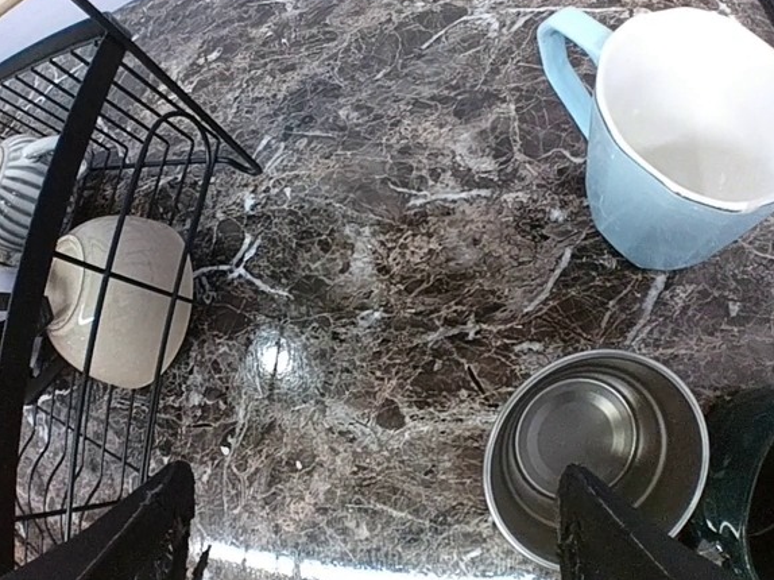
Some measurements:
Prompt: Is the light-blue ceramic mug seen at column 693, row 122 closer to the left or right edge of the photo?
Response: right

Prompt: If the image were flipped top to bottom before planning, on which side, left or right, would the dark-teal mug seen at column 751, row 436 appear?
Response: right

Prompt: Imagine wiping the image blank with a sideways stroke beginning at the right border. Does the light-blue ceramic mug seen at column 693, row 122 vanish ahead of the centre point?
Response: yes

